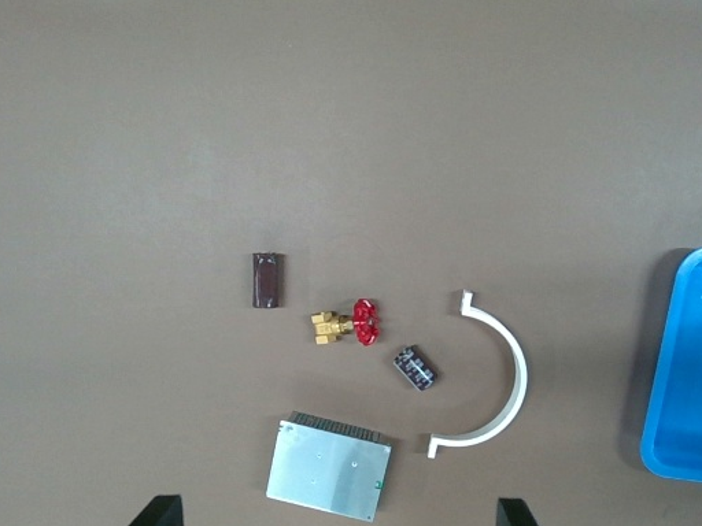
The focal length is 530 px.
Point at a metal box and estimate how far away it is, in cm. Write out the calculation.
Location: (331, 463)
Opposite edges: (274, 452), (383, 479)
Size in pixels = sqrt((383 - 274)**2 + (479 - 452)**2) = 112 px
Actual size ~ 13.0 cm
Depth = focal length * actual size / size in pixels = 530 * 13.0 / 112 = 61.5 cm
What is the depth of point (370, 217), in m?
0.600
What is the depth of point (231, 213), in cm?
60.8
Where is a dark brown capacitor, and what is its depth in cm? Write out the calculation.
Location: (266, 262)
Opposite edges: (266, 254), (266, 307)
Size in pixels = 307 - 254 = 53 px
Actual size ~ 6.0 cm
Depth = focal length * actual size / size in pixels = 530 * 6.0 / 53 = 60.0 cm
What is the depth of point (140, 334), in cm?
63.9
